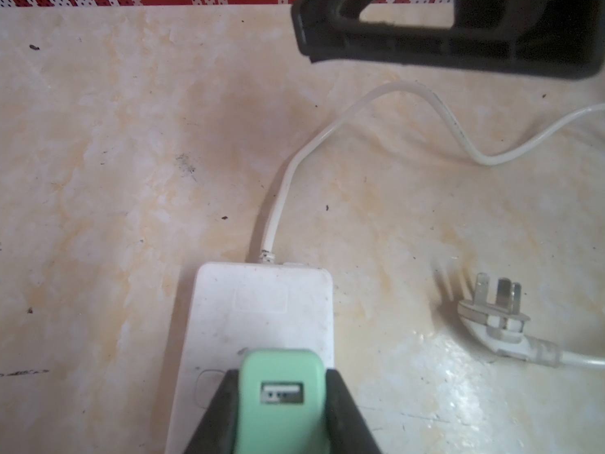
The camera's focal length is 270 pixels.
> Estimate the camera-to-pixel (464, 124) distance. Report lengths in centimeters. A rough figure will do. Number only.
24
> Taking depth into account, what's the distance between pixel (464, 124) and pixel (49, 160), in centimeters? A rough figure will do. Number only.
35
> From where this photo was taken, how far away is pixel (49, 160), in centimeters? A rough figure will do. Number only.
21
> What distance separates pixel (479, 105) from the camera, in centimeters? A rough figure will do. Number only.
25
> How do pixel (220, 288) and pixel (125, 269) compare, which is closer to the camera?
pixel (220, 288)
